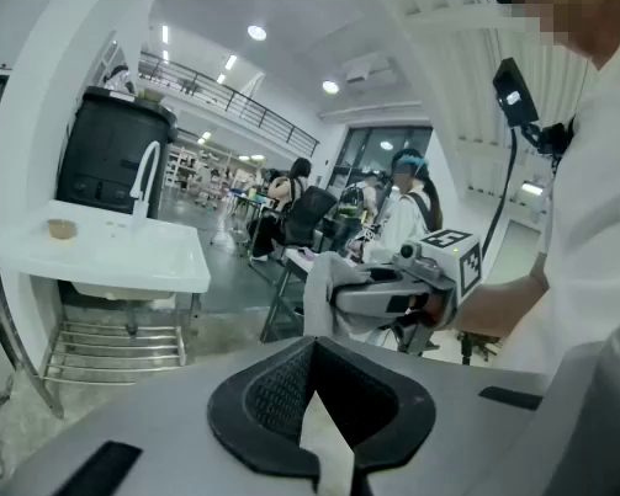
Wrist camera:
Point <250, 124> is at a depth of 16ft.
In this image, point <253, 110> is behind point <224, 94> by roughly 2ft.
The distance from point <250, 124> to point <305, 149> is 7ft.
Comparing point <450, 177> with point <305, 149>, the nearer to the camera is point <450, 177>.
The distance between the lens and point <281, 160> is 20ft.
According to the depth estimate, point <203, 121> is 14ft from the camera.
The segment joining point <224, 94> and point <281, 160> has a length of 9ft.
